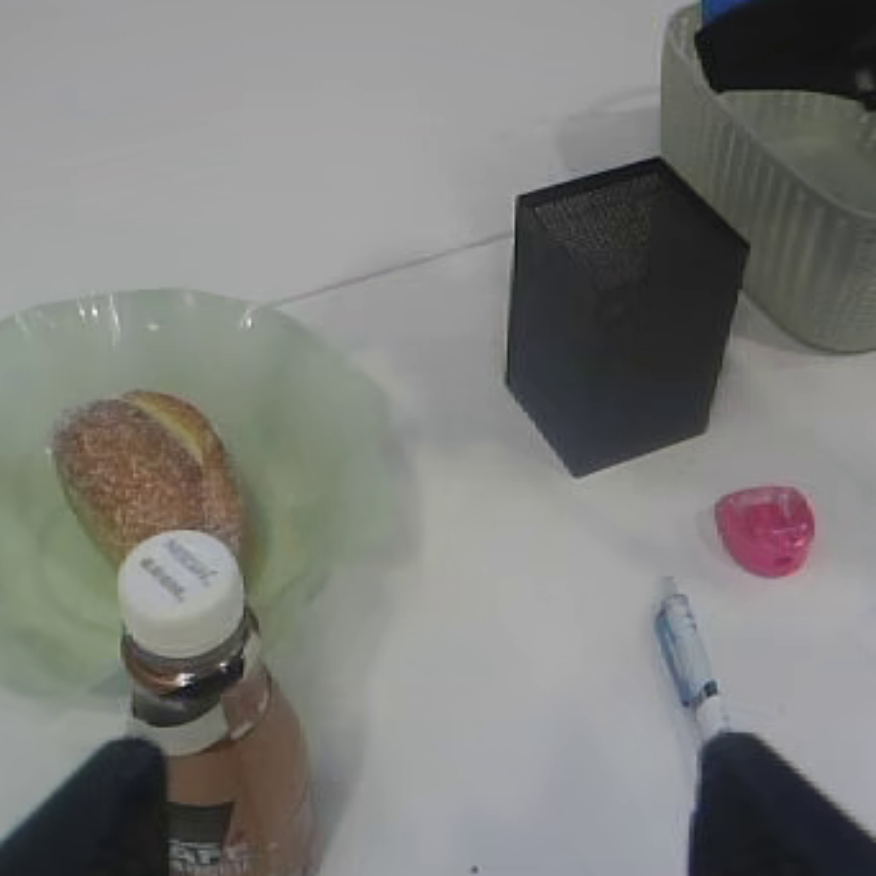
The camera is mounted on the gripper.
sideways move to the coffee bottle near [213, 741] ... Left by 5.8 centimetres.
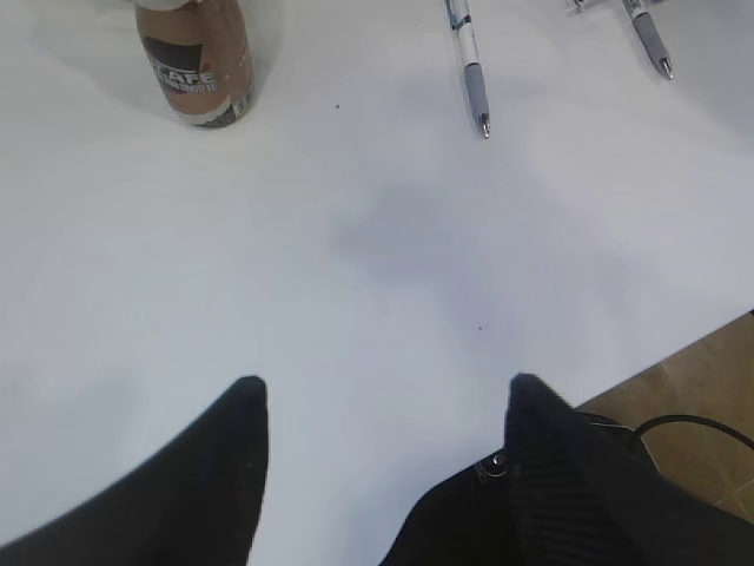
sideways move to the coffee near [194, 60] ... Left by 10.2 centimetres.
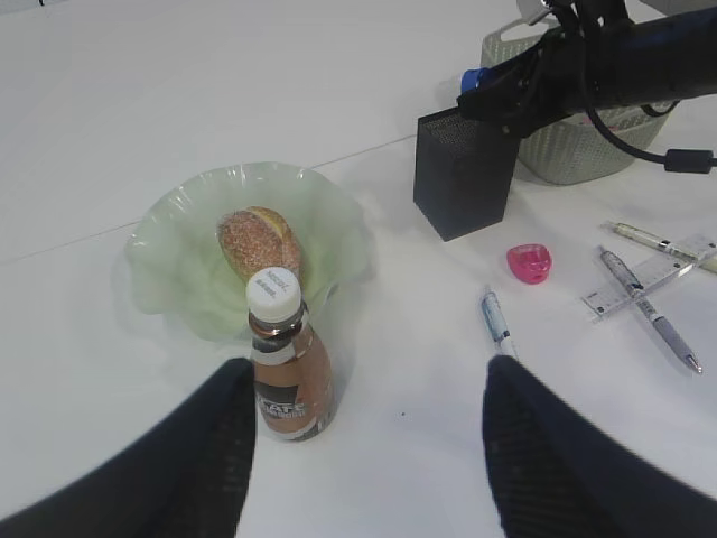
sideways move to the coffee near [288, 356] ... Left by 5.0 centimetres.
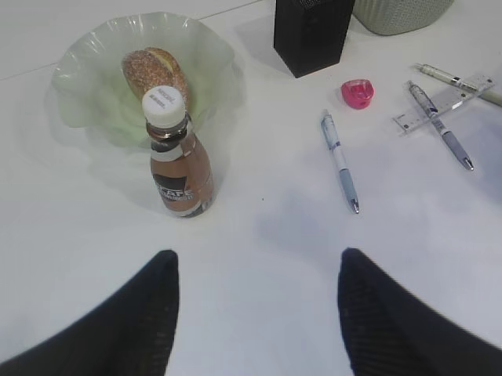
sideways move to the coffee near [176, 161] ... Left by 7.0 centimetres.
